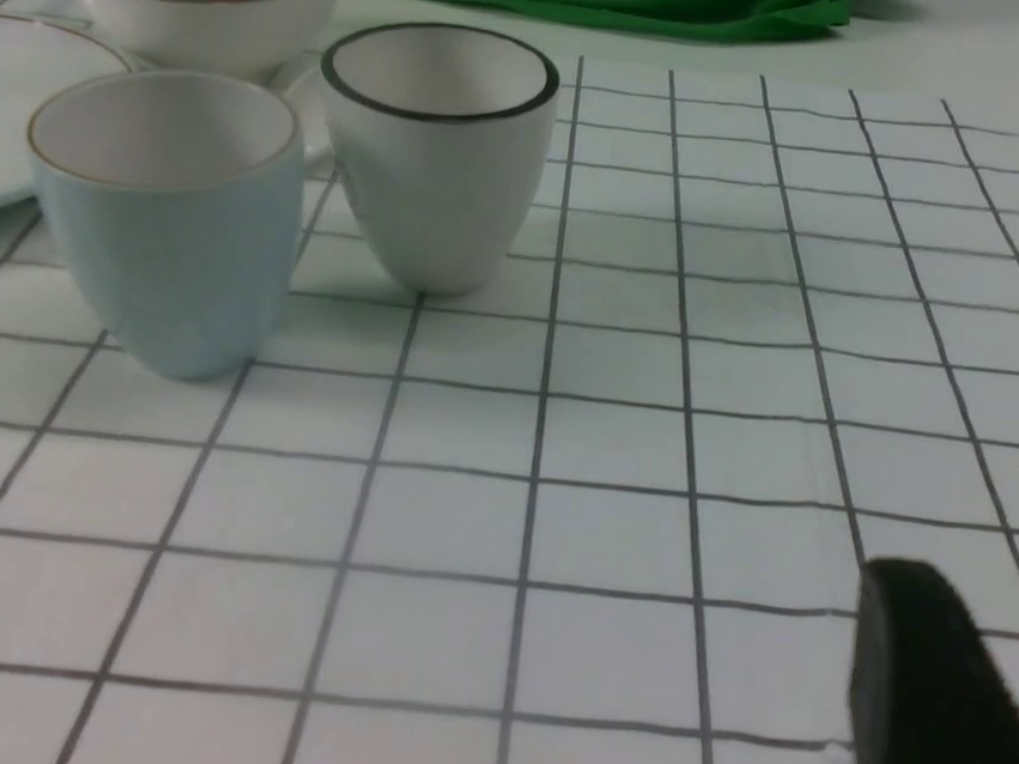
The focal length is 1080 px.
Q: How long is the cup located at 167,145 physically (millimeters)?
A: 97
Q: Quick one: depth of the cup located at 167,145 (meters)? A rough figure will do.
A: 0.35
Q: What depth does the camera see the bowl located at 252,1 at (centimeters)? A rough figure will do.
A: 45
